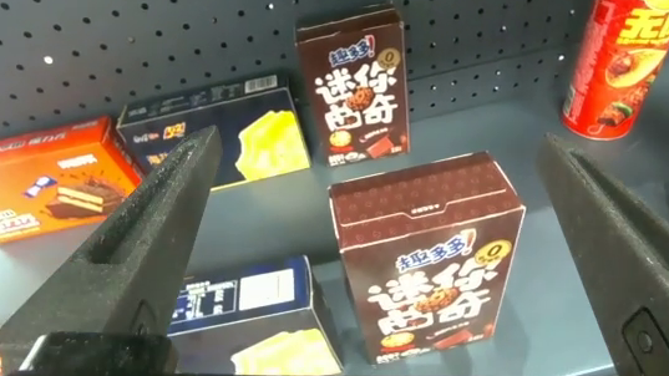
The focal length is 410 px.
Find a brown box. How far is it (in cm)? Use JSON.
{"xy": [427, 218], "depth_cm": 19.4}
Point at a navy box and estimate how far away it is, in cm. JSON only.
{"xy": [248, 106], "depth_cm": 37.8}
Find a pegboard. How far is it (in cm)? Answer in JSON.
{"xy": [101, 24], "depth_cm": 33.9}
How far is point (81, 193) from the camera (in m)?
0.402
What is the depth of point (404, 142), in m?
0.431
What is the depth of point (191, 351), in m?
0.236
